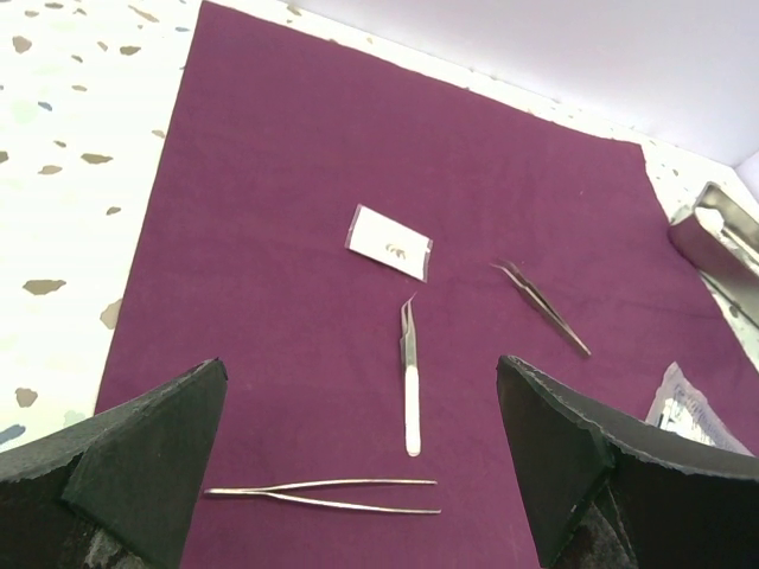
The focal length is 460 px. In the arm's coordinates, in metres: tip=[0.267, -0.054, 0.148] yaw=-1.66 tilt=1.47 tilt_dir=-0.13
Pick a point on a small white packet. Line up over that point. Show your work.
Small white packet: at (377, 237)
Going straight down, the gripper lands at: (275, 468)
Gap right in the picture ≈ 0.059 m
Gap up in the picture ≈ 0.187 m
Picture right, in the arm's axes = (cos(yaw), sin(yaw)) = (cos(-1.66), sin(-1.66)) = (-0.089, -0.996)
Picture up, in the arm's axes = (-sin(yaw), cos(yaw)) = (0.996, -0.089)
Move = gap right × picture right + gap up × picture up = 0.059 × (-0.089, -0.996) + 0.187 × (0.996, -0.089) = (0.181, -0.075) m
Goal = tip + move = (0.267, -0.054) + (0.181, -0.075) = (0.448, -0.129) m
Distance to move = √(0.181² + (-0.075)²) = 0.196 m
Already lined up (within 0.02 m)? 0.196 ≥ 0.02, so no
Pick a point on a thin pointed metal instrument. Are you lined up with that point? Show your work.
Thin pointed metal instrument: at (525, 287)
Going straight down, the gripper lands at: (275, 468)
Gap right in the picture ≈ 0.200 m
Gap up in the picture ≈ 0.173 m
Picture right, in the arm's axes = (cos(yaw), sin(yaw)) = (cos(-1.66), sin(-1.66)) = (-0.089, -0.996)
Picture up, in the arm's axes = (-sin(yaw), cos(yaw)) = (0.996, -0.089)
Move = gap right × picture right + gap up × picture up = 0.200 × (-0.089, -0.996) + 0.173 × (0.996, -0.089) = (0.155, -0.215) m
Goal = tip + move = (0.267, -0.054) + (0.155, -0.215) = (0.422, -0.269) m
Distance to move = √(0.155² + (-0.215)²) = 0.265 m
Lined up (within 0.02 m)? 0.265 ≥ 0.02, so no
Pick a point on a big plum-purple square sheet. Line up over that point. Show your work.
Big plum-purple square sheet: at (297, 129)
Going straight down, the gripper lands at: (275, 468)
Gap right in the picture ≈ -0.020 m (measured in the arm's xy plane; from this camera angle, the point appears right of the landing spot)
Gap up in the picture ≈ 0.290 m
Picture right, in the arm's axes = (cos(yaw), sin(yaw)) = (cos(-1.66), sin(-1.66)) = (-0.089, -0.996)
Picture up, in the arm's axes = (-sin(yaw), cos(yaw)) = (0.996, -0.089)
Move = gap right × picture right + gap up × picture up = -0.020 × (-0.089, -0.996) + 0.290 × (0.996, -0.089) = (0.291, -0.006) m
Goal = tip + move = (0.267, -0.054) + (0.291, -0.006) = (0.558, -0.060) m
Distance to move = √(0.291² + (-0.006)²) = 0.291 m
Already lined up (within 0.02 m)? 0.291 ≥ 0.02, so no
